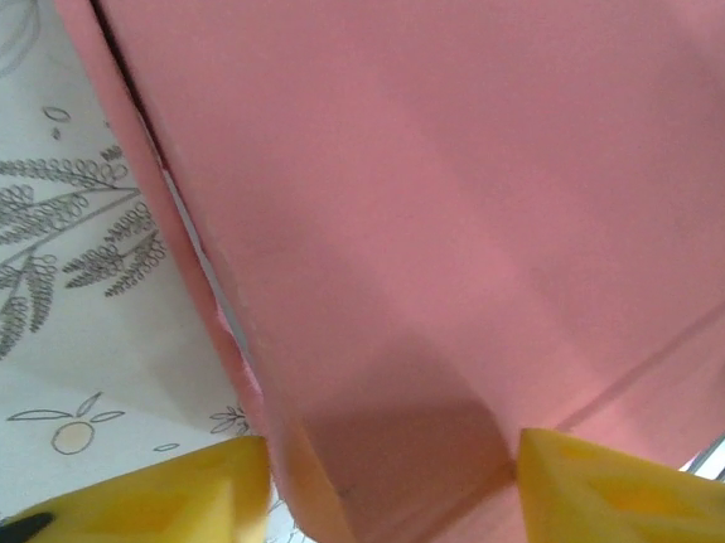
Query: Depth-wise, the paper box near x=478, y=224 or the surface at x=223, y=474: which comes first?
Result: It looks like the surface at x=223, y=474 is nearer.
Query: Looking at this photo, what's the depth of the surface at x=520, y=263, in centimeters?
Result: The depth is 10.4 cm.
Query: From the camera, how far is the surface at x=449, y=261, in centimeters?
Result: It's roughly 10.0 cm from the lens.
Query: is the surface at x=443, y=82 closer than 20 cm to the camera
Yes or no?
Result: Yes
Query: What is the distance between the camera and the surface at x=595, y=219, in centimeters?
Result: About 11.2 cm from the camera.
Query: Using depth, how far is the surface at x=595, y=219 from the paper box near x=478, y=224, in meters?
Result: It's about 0.031 m.
